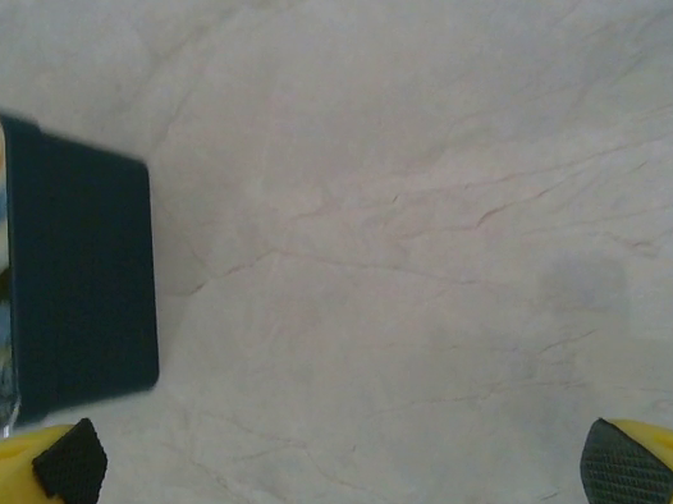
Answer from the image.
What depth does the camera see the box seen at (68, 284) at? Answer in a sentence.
I'd estimate 20.9 cm.
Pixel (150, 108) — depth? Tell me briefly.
Close to 26.4 cm.
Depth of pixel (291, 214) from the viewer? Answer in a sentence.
The camera is 22.4 cm from pixel (291, 214).
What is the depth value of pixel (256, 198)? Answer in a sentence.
Its depth is about 23.2 cm.
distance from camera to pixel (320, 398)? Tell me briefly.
About 21.3 cm from the camera.
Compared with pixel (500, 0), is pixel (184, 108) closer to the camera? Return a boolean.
False
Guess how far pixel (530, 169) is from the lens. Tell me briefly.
18.3 cm from the camera.
